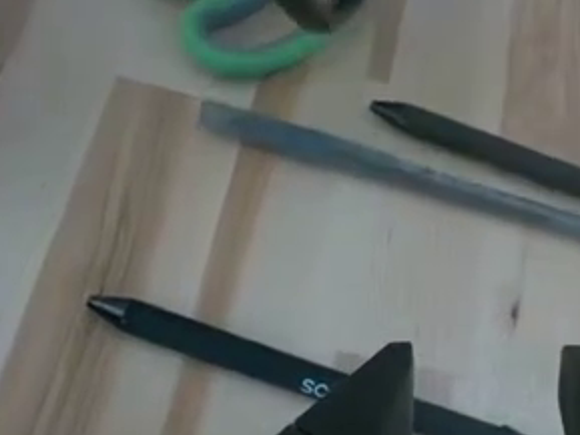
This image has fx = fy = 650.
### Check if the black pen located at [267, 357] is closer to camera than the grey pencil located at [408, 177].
Yes.

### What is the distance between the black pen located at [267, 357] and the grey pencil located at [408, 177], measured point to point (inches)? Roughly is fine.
3 in.

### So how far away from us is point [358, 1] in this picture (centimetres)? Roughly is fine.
25 cm.

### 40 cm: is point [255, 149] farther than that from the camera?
No.

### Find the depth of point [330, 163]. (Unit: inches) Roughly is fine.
9 in.

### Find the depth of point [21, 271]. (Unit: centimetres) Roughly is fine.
20 cm.

